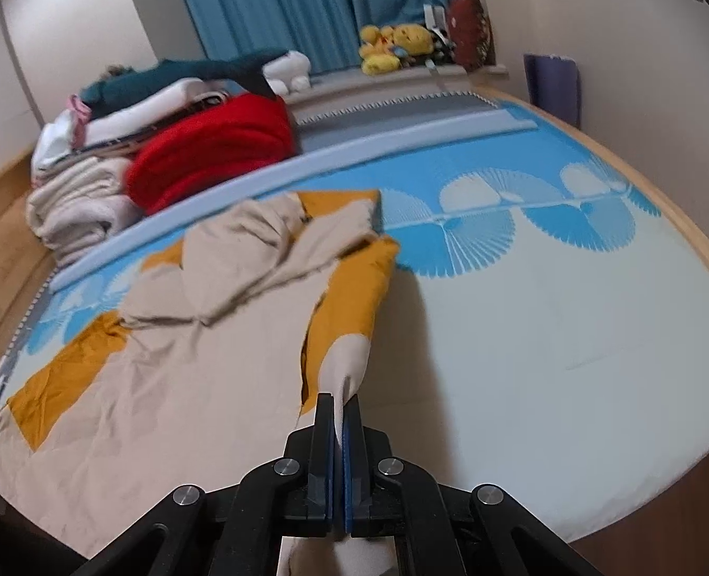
As the crow flies, the surface at (461, 90) to the surface at (204, 236) is 1.275 m.
The depth of the surface at (378, 347) is 0.404 m.
Checking the surface at (463, 367) against the surface at (461, 90), the farther from the camera turns out to be the surface at (461, 90).
Between the surface at (371, 123) and the surface at (378, 347), the distance is 0.968 m.
The surface at (218, 84) appears at a camera distance of 0.933 m.
